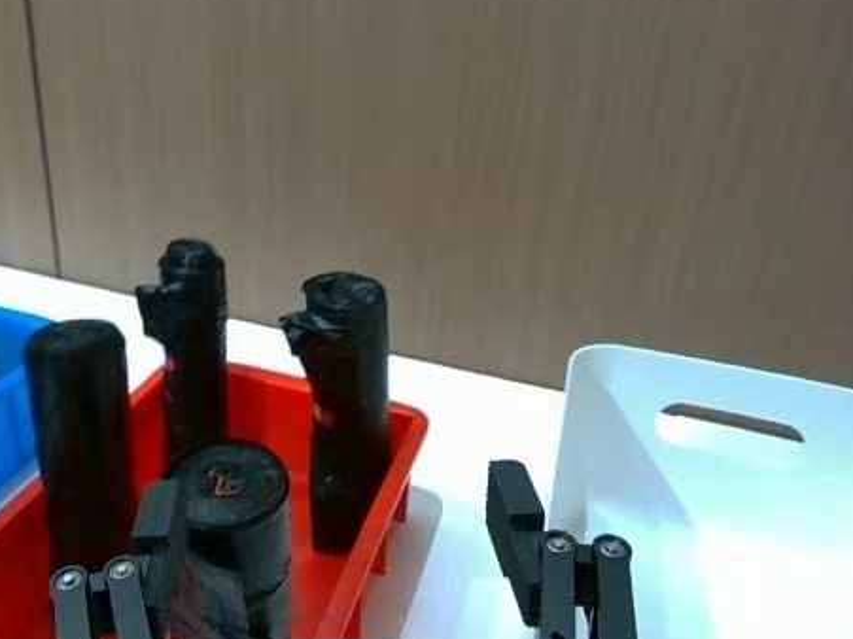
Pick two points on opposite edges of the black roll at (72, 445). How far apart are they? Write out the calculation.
Actual size ≈ 4.0 cm
Opposite edges: (39, 449), (129, 440)
Size in pixels = √((129 - 39)² + (449 - 440)²) = 90 px
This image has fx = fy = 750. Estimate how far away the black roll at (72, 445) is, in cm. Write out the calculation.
Depth = focal length × actual size / size in pixels = 750 × 4.0 / 90 = 33.3 cm
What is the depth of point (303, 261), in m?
0.66
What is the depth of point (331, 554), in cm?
42.9
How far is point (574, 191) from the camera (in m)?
0.55
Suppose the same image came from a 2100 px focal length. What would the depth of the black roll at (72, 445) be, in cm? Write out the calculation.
Depth = focal length × actual size / size in pixels = 2100 × 4.0 / 90 = 93.3 cm
